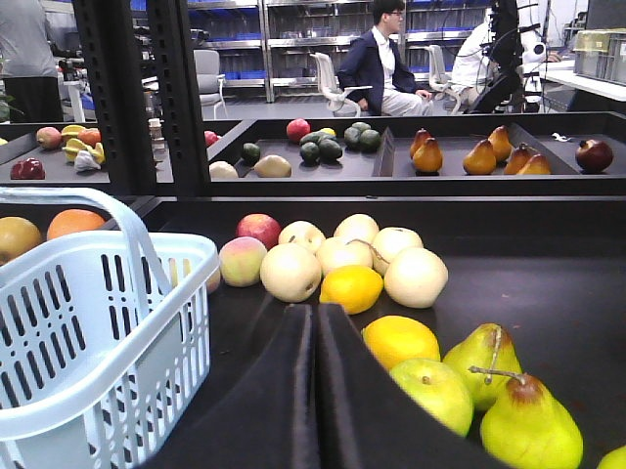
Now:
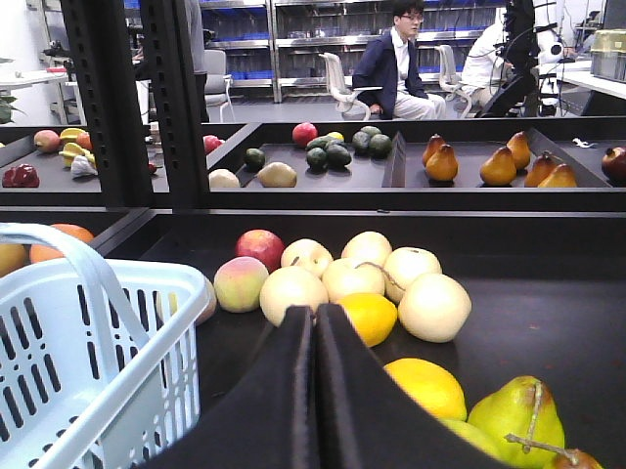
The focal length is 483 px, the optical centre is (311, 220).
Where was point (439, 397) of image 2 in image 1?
[417, 344]
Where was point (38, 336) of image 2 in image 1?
[67, 299]
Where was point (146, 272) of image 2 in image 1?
[162, 242]
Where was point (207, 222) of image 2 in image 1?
[209, 208]
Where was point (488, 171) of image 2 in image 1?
[470, 162]
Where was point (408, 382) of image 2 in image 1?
[390, 332]
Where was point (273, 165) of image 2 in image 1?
[269, 158]
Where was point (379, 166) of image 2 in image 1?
[368, 159]
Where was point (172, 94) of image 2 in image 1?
[177, 89]
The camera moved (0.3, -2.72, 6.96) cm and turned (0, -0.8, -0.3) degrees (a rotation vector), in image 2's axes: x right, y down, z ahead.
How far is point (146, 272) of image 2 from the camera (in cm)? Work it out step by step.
Match in image 1: (162, 242)
Lens distortion: small
With the camera's turn undone = (162, 242) rotated by (0, 0.8, 0.3) degrees = (169, 241)
Parallax in y = 241 − 272 = -31 px
Pixels from centre = 241 − 220 = 21 px
Depth = (focal length × move down − pixels from centre × move ahead) / parallax = (483 × (-2.72) − 21 × 6.96) / (-31) = (-1313.76 − 146.16) / (-31) = -1459.92 / (-31) = 47.1 cm
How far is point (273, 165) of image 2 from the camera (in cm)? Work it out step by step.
Match in image 1: (269, 158)
Lens distortion: small
With the camera's turn undone = (269, 158) rotated by (0, 0.8, 0.3) degrees = (276, 158)
Parallax in y = 158 − 165 = -7 px, too small to triangulate
Depth by eye ≈ 110.0 cm
